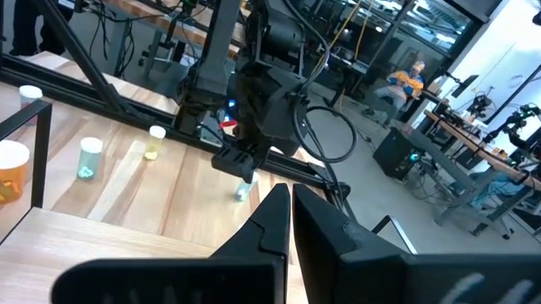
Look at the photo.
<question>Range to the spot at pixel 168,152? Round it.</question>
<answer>22 in</answer>
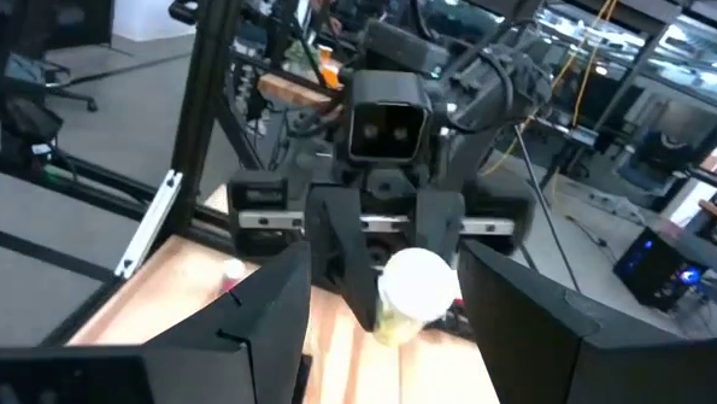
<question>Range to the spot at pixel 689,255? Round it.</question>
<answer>107 in</answer>
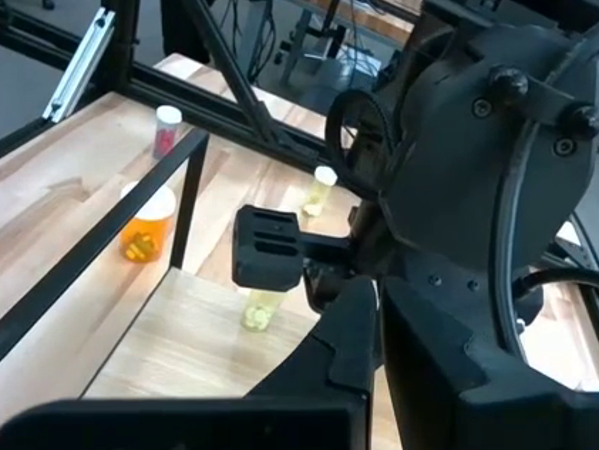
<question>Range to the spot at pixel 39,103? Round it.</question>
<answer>75 in</answer>
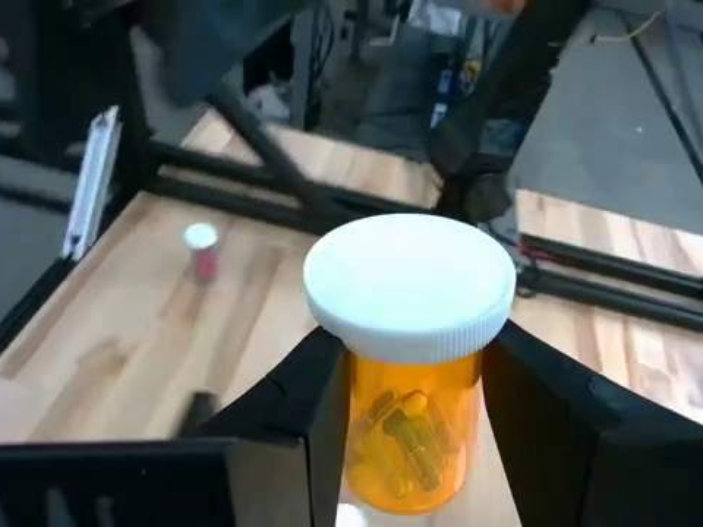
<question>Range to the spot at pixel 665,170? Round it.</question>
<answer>88 in</answer>
